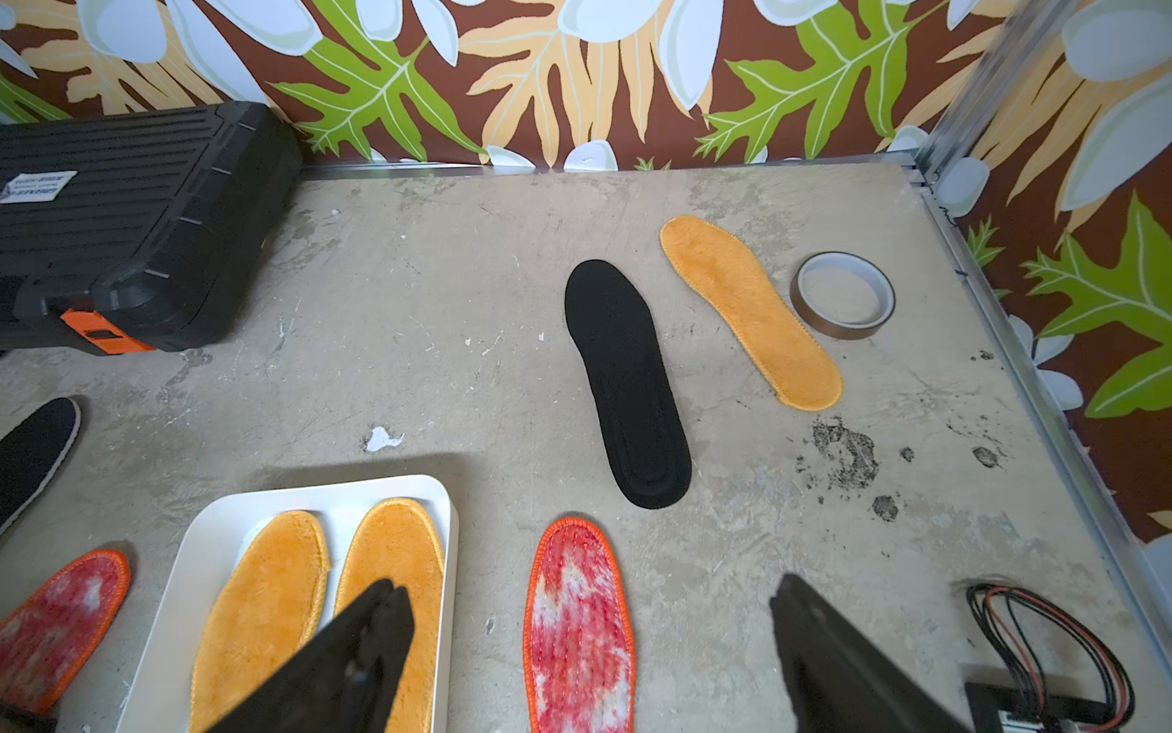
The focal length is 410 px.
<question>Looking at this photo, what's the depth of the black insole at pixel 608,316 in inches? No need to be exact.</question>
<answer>Approximately 15 inches.</answer>
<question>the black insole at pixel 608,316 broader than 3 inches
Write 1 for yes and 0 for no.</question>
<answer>0</answer>
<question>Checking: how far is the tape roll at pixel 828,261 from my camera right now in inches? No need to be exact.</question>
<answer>Approximately 16 inches.</answer>
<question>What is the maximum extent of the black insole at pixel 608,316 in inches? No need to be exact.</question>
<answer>Approximately 9 inches.</answer>
